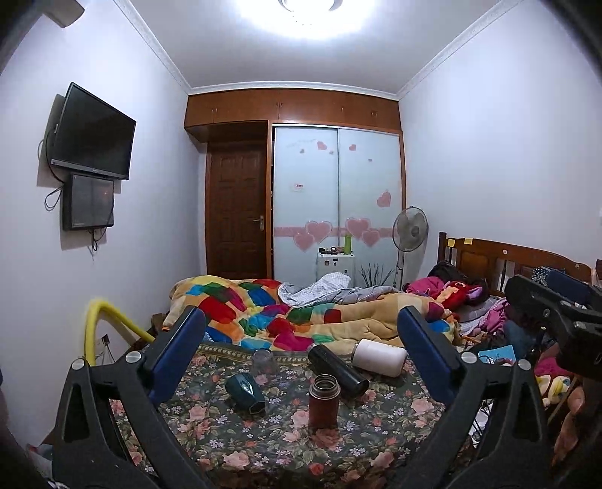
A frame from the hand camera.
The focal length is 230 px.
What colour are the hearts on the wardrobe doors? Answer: The hearts are pink.
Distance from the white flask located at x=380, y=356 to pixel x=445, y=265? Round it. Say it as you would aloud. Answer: one hundred twenty-seven centimetres
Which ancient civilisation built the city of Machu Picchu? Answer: Machu Picchu was built by the Inca.
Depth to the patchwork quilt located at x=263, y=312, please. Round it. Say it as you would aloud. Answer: one hundred eight centimetres
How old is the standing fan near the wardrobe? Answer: I can't tell from the photo.
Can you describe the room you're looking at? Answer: This is a bedroom with pale walls, a bed covered in bedding and a wardrobe with sliding doors at the back. In front of me is a table with a patterned cloth and several drink containers on it. A screen is mounted on the left wall, and clothes are piled up on the right.
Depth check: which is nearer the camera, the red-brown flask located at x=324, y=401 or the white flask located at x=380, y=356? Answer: the red-brown flask
